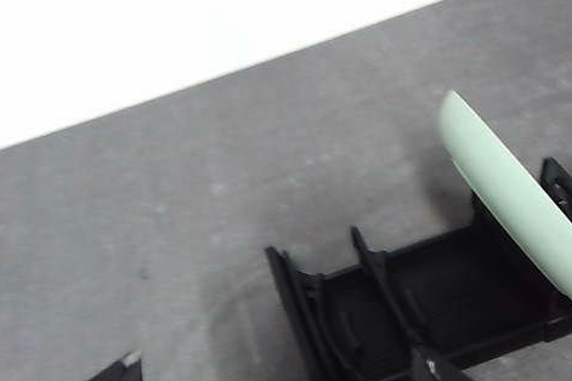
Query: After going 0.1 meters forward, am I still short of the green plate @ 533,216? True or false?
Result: true
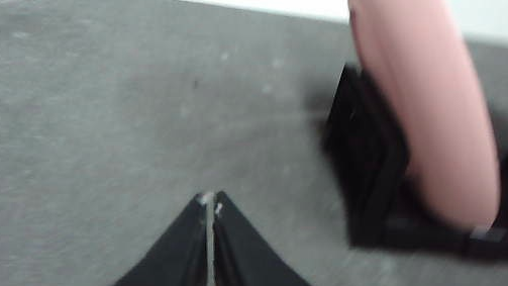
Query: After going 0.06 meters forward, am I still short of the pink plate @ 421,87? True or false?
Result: true
